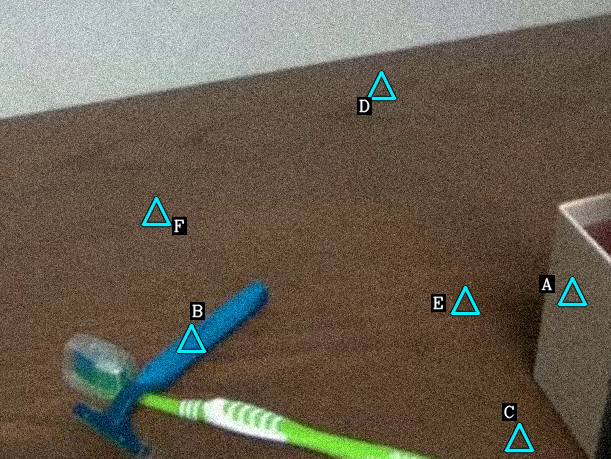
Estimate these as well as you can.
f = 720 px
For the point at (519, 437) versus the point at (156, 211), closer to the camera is the point at (519, 437).
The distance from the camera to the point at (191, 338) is 34.2 cm.
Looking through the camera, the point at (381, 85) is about 58.3 cm away.
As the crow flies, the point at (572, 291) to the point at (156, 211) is 26.4 cm.
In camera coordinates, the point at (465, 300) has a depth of 37.4 cm.
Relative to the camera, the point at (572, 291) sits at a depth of 27.9 cm.
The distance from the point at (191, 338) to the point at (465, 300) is 13.9 cm.
